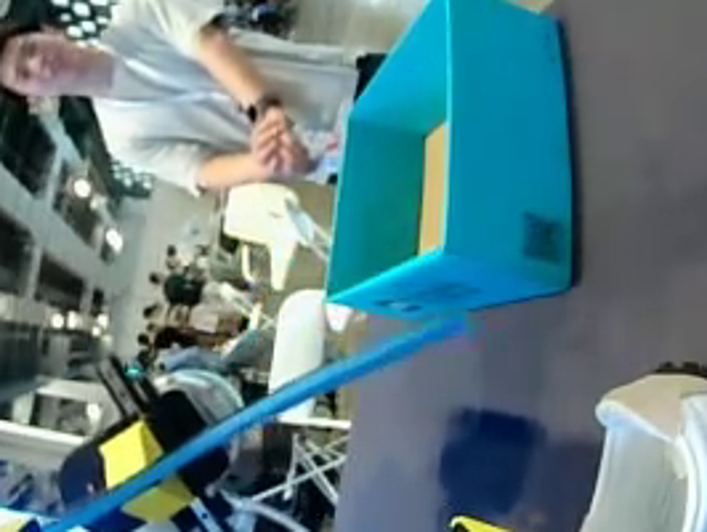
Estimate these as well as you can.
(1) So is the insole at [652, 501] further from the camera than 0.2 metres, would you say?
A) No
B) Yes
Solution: B
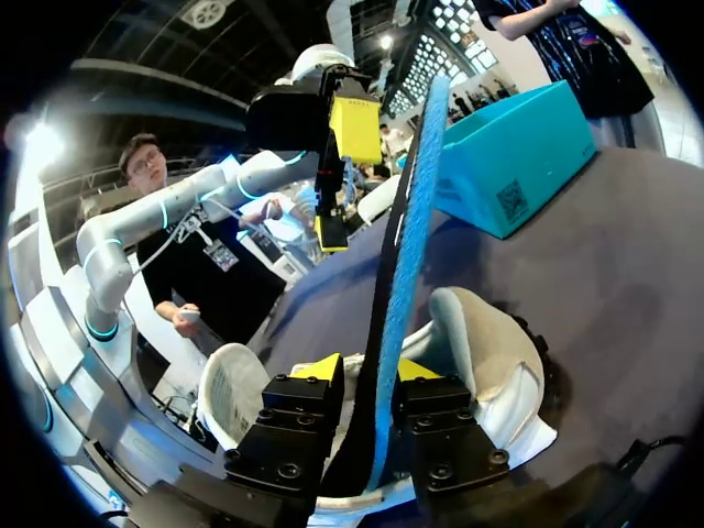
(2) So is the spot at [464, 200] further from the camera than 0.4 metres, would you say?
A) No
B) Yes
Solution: A
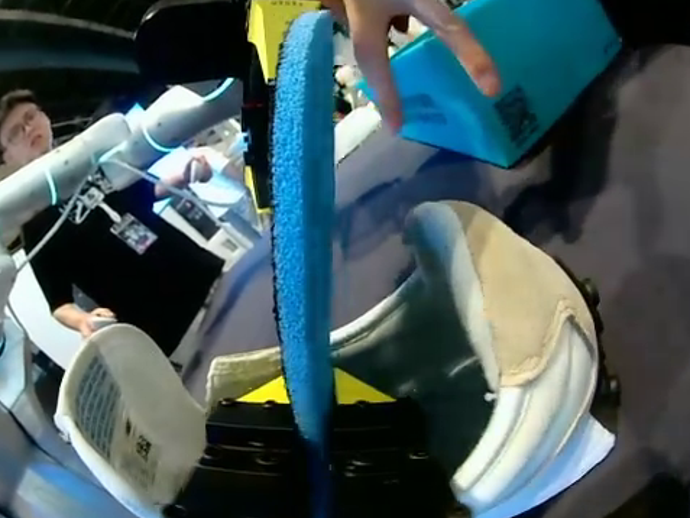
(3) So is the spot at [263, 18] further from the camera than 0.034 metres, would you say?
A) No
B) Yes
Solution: B
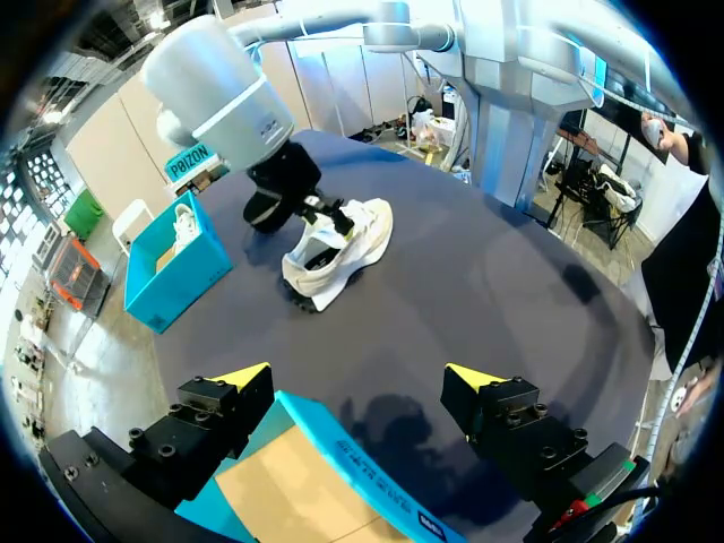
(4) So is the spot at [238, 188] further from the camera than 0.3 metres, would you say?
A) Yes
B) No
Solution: A
